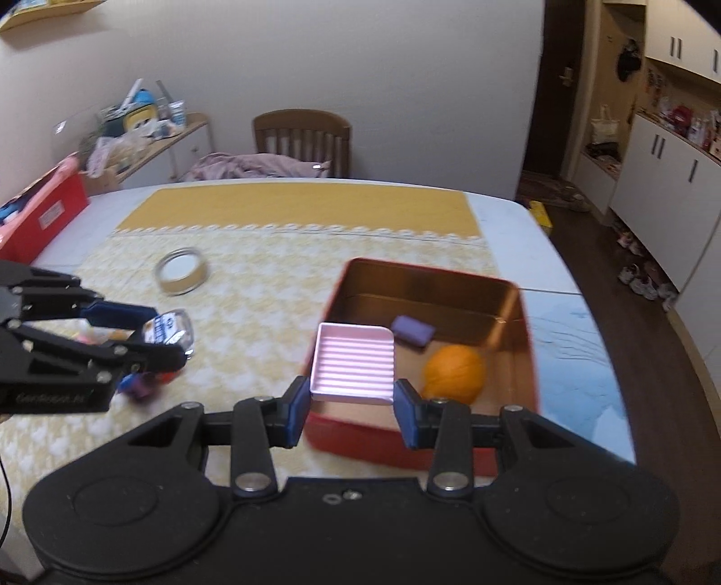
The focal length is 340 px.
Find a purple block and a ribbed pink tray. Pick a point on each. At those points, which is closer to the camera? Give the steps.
Purple block: pixel (414, 332), depth ≈ 32.4 cm
Ribbed pink tray: pixel (354, 358), depth ≈ 16.3 cm
Comparison: 16.3 < 32.4
Answer: ribbed pink tray
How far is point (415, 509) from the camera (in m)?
0.049
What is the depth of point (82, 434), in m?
0.247
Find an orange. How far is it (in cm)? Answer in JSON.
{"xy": [454, 372], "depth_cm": 24.9}
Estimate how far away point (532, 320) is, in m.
0.365
